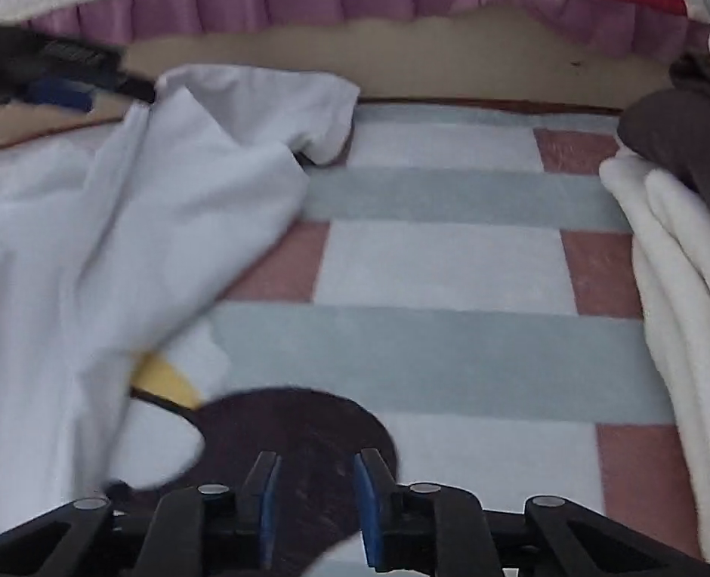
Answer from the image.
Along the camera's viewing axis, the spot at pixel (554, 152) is 38.4 cm out.
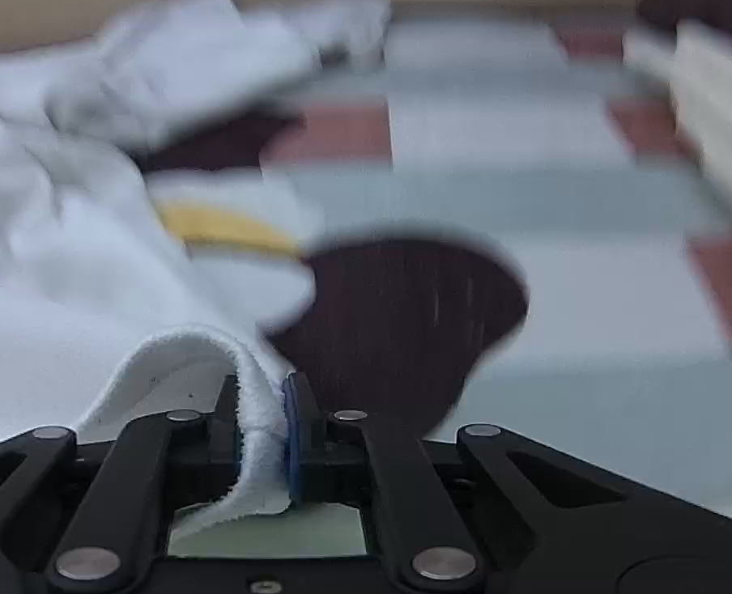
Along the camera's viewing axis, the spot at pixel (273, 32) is 43.5 cm out.
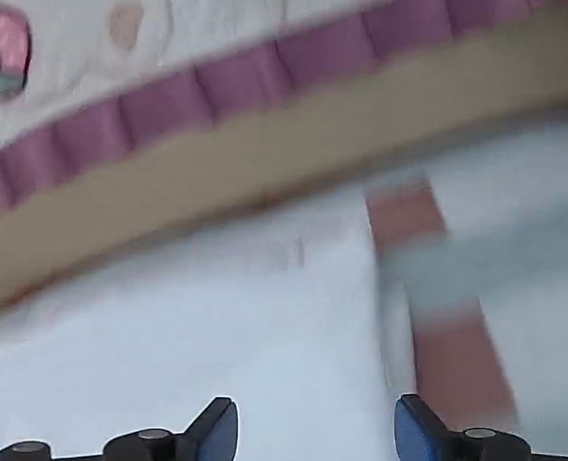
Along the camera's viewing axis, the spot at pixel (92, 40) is 35.2 cm out.
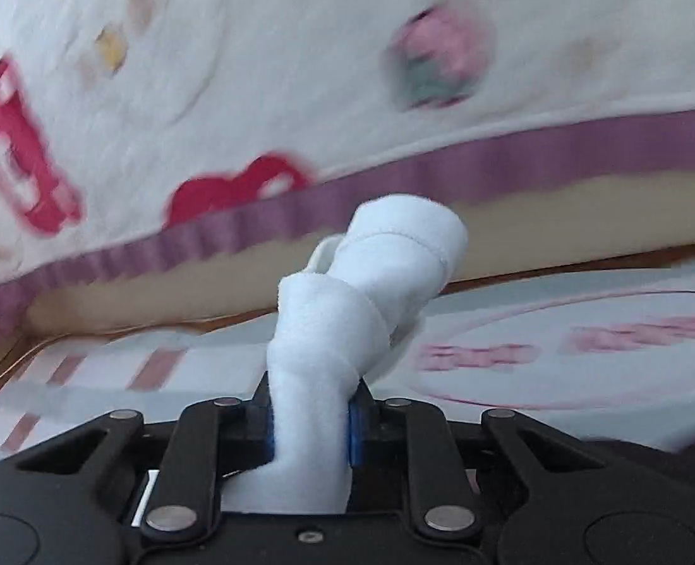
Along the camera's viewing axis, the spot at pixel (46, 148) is 45.7 cm out.
